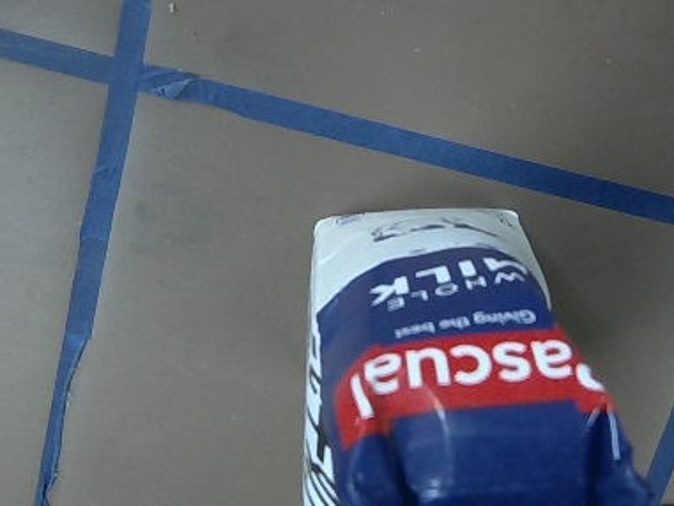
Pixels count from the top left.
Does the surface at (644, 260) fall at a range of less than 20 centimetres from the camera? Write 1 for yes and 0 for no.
0
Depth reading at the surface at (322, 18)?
~28.4 centimetres.
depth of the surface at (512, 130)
~29.2 centimetres.
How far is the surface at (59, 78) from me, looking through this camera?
~29.3 centimetres.
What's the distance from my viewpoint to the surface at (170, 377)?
~32.3 centimetres.
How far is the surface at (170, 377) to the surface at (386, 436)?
~19.9 centimetres.
